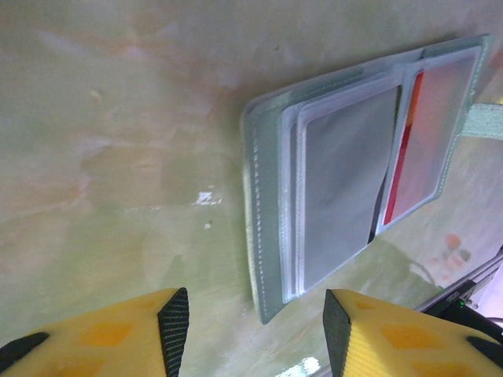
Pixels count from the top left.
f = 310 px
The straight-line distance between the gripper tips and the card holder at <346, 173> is 0.07 meters.
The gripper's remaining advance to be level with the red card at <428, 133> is 0.10 meters.
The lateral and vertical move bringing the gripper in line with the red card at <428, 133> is 0.10 meters right and 0.01 meters up.
